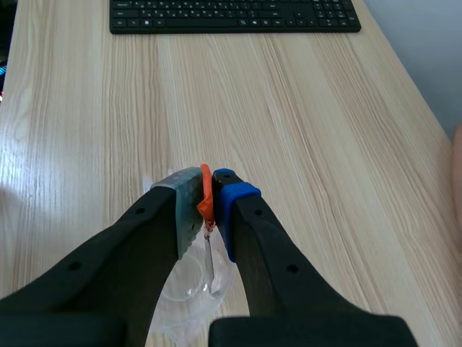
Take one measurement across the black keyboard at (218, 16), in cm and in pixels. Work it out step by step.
True size ≈ 40.9 cm
Opposite edges: (110, 16), (356, 16)
Apparent size = 356 − 110 = 246 px
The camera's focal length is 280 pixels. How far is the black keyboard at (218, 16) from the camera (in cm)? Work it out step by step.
Distance = focal length × true size / apparent size = 280 × 40.9 / 246 = 46.6 cm
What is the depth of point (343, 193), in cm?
34.8
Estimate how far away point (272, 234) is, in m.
0.078
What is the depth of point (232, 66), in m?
0.421
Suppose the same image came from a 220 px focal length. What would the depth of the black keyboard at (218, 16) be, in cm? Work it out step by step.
Distance = focal length × true size / apparent size = 220 × 40.9 / 246 = 36.6 cm
